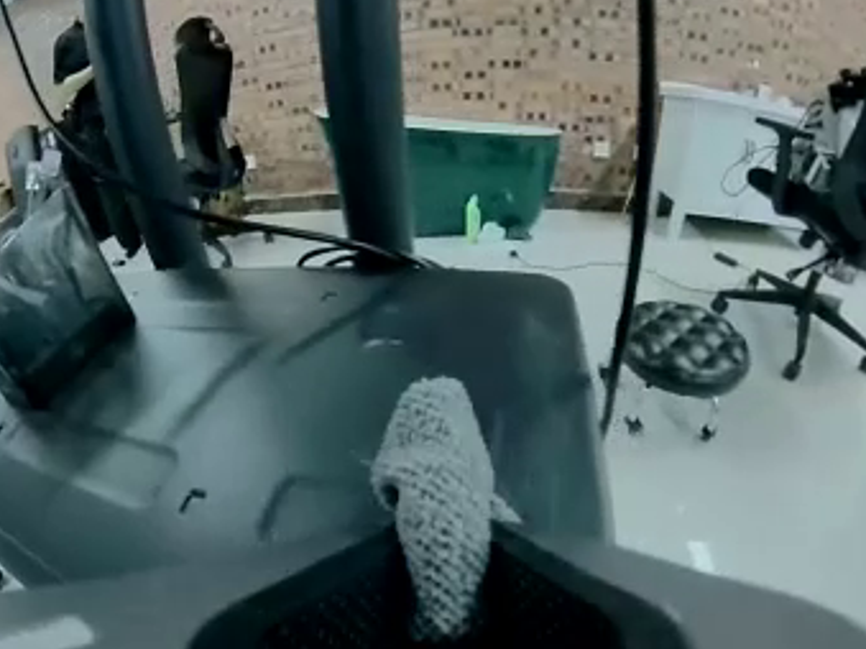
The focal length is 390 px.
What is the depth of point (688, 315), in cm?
91.6
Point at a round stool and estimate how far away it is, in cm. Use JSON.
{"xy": [683, 348], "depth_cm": 81.6}
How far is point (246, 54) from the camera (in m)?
2.032
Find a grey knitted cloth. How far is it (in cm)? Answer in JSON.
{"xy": [433, 471], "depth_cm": 8.4}
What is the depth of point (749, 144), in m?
1.602
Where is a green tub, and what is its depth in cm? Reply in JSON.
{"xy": [455, 162], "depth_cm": 176.0}
